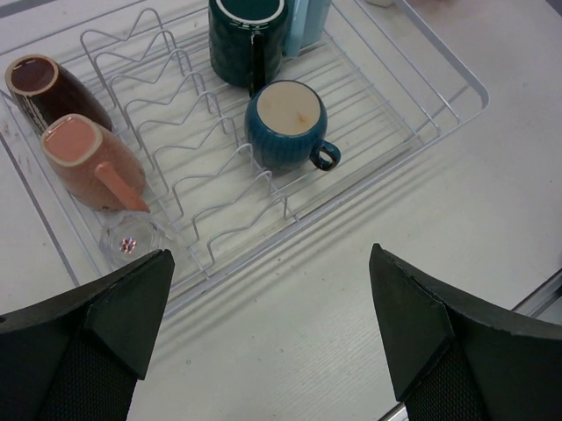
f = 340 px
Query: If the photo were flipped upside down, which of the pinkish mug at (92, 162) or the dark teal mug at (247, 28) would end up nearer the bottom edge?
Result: the dark teal mug
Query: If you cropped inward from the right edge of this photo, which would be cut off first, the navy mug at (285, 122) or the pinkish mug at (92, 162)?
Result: the navy mug
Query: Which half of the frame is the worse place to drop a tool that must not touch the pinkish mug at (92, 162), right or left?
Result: left
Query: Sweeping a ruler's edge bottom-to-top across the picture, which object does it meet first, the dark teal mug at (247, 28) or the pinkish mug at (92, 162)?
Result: the pinkish mug
